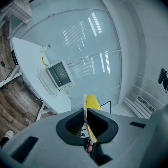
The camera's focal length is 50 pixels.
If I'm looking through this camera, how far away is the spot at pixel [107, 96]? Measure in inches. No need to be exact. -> That's 60 inches.
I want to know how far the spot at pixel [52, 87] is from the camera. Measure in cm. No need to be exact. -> The spot at pixel [52, 87] sits about 61 centimeters away.
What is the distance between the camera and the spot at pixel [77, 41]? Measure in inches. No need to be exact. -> About 29 inches from the camera.
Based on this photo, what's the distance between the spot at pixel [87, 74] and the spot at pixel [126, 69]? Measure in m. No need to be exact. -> Close to 1.26 meters.
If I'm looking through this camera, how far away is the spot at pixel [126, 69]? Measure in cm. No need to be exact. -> It's about 123 centimeters away.
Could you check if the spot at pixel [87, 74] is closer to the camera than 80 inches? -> yes
